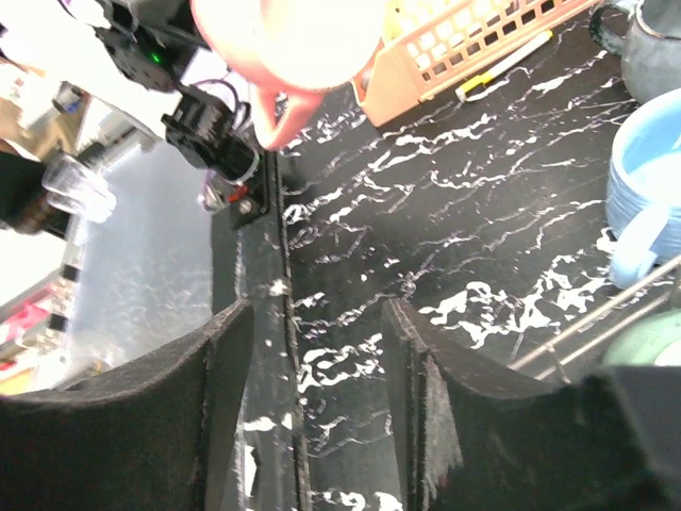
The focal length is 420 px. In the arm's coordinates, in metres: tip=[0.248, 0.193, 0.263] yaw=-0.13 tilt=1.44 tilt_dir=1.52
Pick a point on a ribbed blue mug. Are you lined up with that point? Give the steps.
Ribbed blue mug: at (642, 236)
Spot straight below the gripper: (485, 416)
Error right in the picture ≈ 0.132 m
Error up in the picture ≈ 0.080 m
Picture right, in the arm's axes = (cos(yaw), sin(yaw)) = (cos(-0.13), sin(-0.13)) = (0.992, -0.130)
Picture up, in the arm's axes = (-sin(yaw), cos(yaw)) = (0.130, 0.992)
Move = error right * picture right + error up * picture up = 0.132 * (0.992, -0.130) + 0.080 * (0.130, 0.992) = (0.141, 0.062) m
New position = tip + move = (0.248, 0.193) + (0.141, 0.062) = (0.389, 0.255) m
Distance to move = sqrt(0.141^2 + 0.062^2) = 0.154 m
Lined up (within 0.02 m)? 0.154 >= 0.02, so no
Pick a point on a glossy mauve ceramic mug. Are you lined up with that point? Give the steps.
Glossy mauve ceramic mug: at (299, 48)
Spot straight below the gripper: (485, 416)
Error right in the picture ≈ 0.013 m (as if seen from straight overhead; perspective puts the point's pixel left of the landing spot)
Error up in the picture ≈ 0.095 m
Picture right, in the arm's axes = (cos(yaw), sin(yaw)) = (cos(-0.13), sin(-0.13)) = (0.992, -0.130)
Picture up, in the arm's axes = (-sin(yaw), cos(yaw)) = (0.130, 0.992)
Move = error right * picture right + error up * picture up = 0.013 * (0.992, -0.130) + 0.095 * (0.130, 0.992) = (0.025, 0.093) m
New position = tip + move = (0.248, 0.193) + (0.025, 0.093) = (0.273, 0.286) m
Distance to move = sqrt(0.025^2 + 0.093^2) = 0.096 m
Lined up (within 0.02 m)? 0.096 >= 0.02, so no
